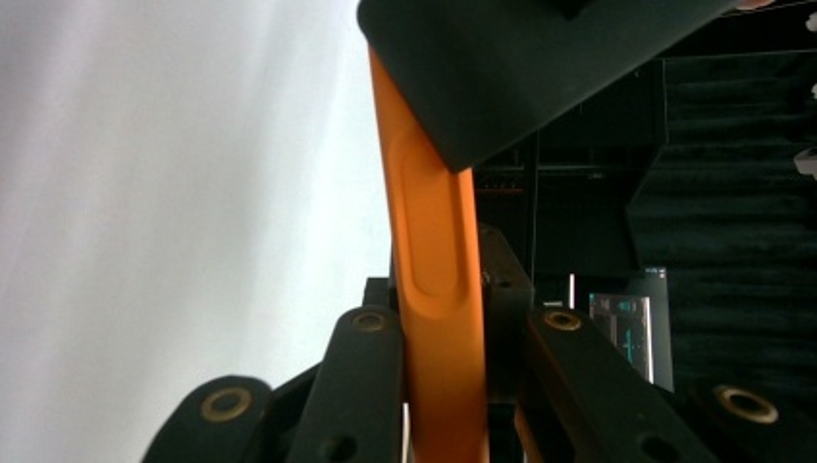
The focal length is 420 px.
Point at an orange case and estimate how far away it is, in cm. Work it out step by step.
Location: (432, 213)
Endpoints: (396, 260), (476, 251)
Span in the image = sqrt((476 - 396)**2 + (260 - 251)**2) = 81 px
Physical span ~ 1.3 cm
Distance = focal length * physical span / span in the image = 420 * 1.3 / 81 = 6.7 cm
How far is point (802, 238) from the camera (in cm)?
207.9
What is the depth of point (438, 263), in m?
0.065
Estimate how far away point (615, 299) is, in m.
1.547
